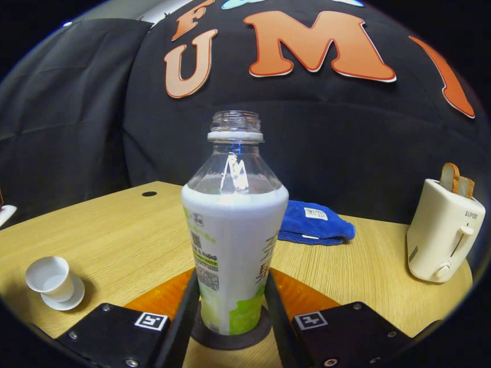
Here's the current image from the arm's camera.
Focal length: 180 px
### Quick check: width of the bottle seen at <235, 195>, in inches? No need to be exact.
2 in

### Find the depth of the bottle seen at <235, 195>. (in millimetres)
76 mm

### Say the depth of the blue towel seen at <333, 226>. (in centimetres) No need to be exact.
28 cm

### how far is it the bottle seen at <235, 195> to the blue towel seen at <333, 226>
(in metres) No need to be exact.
0.28 m

